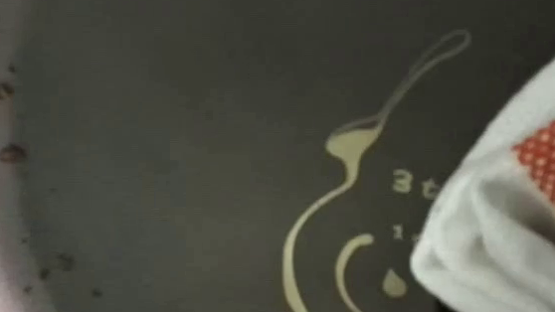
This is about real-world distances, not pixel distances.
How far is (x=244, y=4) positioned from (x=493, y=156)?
67mm

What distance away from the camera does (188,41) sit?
17.6cm

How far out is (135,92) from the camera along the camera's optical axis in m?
0.19

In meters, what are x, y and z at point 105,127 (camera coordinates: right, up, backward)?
(-0.043, 0.007, -0.196)

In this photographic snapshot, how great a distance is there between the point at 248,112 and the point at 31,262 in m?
0.09

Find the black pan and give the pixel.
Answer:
[188,173]

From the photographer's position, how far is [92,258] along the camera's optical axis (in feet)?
0.70

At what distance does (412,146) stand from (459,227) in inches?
1.22

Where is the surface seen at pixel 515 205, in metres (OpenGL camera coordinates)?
(0.044, -0.009, -0.130)

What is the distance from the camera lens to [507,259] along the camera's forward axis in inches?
4.99

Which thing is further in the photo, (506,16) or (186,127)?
(186,127)

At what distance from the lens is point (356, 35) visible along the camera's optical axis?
158 mm

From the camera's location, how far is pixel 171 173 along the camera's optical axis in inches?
7.56

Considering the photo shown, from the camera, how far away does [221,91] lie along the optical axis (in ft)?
0.58

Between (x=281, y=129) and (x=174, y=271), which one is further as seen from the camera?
(x=174, y=271)

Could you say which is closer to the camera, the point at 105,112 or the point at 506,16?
the point at 506,16

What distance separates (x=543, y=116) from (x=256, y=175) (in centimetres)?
7.6

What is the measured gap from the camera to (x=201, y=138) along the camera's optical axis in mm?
184
